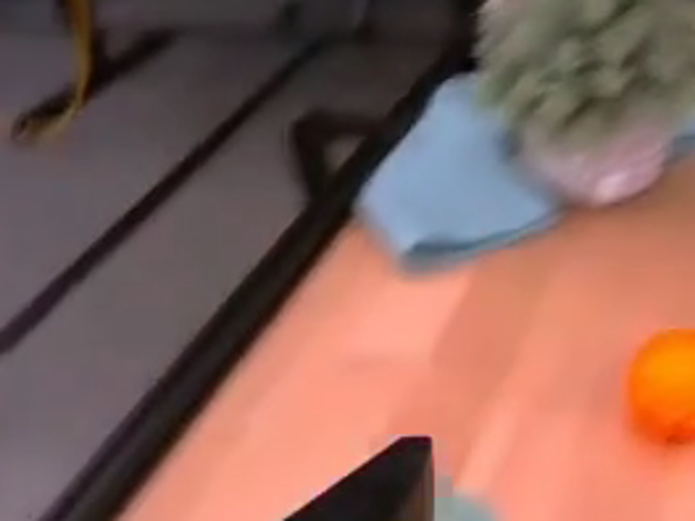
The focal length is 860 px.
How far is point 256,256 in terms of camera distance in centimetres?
207.3

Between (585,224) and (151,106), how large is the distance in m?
2.477

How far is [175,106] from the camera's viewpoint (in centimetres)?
281.5

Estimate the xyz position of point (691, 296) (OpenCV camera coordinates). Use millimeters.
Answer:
(190, 19, 449)

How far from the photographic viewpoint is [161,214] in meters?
2.298

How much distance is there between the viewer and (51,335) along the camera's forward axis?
1.974 meters

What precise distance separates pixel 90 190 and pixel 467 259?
2.096 meters

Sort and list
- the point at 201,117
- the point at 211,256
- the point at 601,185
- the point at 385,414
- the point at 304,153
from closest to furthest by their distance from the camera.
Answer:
the point at 385,414, the point at 601,185, the point at 304,153, the point at 211,256, the point at 201,117

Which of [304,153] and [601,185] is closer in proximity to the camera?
[601,185]

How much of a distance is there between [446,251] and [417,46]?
2514mm

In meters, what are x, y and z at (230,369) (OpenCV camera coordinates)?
(-0.061, 0.059, 0.472)

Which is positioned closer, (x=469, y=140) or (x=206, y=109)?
(x=469, y=140)

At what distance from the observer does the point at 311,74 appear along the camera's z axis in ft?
9.331

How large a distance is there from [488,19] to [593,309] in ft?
0.630

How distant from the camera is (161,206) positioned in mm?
2333

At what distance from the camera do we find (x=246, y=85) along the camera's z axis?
2.862m

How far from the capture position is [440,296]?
0.493 metres

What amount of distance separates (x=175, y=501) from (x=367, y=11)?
296.4 cm

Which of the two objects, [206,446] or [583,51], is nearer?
[206,446]

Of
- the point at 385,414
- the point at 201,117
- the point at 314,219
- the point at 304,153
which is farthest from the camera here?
the point at 201,117

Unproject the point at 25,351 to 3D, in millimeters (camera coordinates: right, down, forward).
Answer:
(-669, 198, 1939)

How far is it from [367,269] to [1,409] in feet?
4.843

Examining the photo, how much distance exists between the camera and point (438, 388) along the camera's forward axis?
0.433 m
